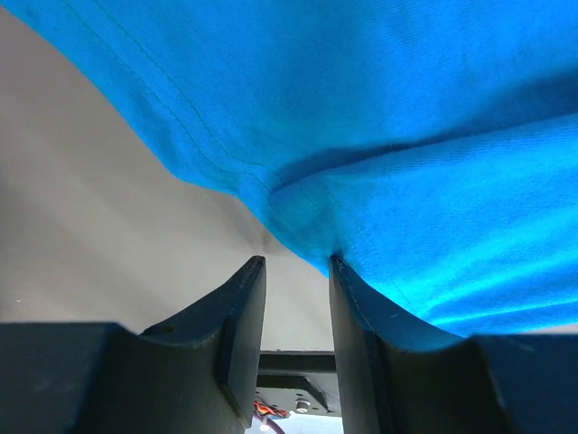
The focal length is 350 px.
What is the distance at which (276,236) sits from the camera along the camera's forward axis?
5.37 inches

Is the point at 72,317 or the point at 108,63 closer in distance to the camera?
the point at 108,63

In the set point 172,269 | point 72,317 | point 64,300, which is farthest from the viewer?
point 72,317

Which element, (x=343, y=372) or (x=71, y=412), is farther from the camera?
(x=343, y=372)

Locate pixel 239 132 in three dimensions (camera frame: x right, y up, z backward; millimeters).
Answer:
(-16, 25, -102)

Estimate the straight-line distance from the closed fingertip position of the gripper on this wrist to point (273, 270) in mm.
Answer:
21

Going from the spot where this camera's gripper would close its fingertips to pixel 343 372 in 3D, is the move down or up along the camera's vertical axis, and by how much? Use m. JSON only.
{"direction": "down", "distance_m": 0.022}

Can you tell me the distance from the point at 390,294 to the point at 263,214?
0.220 ft

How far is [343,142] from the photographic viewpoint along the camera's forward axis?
0.335 feet

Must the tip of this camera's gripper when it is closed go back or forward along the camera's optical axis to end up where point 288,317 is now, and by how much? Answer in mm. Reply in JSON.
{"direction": "forward", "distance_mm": 54}

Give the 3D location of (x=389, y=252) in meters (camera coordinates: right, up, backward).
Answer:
(0.036, -0.013, -0.133)

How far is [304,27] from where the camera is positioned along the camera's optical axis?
0.080 metres

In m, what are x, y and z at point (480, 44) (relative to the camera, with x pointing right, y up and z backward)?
(0.042, 0.038, -0.078)

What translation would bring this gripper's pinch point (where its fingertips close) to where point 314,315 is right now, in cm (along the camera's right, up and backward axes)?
(1.1, -3.5, -4.6)

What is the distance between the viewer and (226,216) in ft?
0.456

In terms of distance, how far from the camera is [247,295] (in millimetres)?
98

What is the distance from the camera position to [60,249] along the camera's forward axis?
18.1 centimetres

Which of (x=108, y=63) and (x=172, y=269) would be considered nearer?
(x=108, y=63)

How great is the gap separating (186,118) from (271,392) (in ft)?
0.894

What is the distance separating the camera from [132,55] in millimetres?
90

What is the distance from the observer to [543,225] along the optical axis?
11.2 cm

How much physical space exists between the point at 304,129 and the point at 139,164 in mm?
62

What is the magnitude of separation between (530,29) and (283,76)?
0.182 ft

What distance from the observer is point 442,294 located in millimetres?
150

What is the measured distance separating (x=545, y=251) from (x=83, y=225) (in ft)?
0.617

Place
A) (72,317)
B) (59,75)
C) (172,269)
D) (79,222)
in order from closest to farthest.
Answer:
(59,75) → (79,222) → (172,269) → (72,317)

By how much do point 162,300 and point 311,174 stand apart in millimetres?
145
